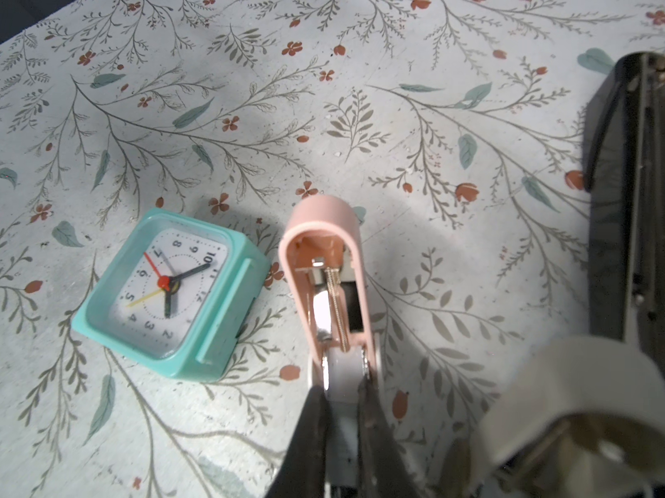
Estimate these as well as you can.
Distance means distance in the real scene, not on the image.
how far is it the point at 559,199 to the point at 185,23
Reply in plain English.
About 13.0 in apart.
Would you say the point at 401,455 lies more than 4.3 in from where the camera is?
no
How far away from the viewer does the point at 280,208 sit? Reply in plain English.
I'd say 6.4 in.
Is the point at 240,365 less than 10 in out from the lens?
yes
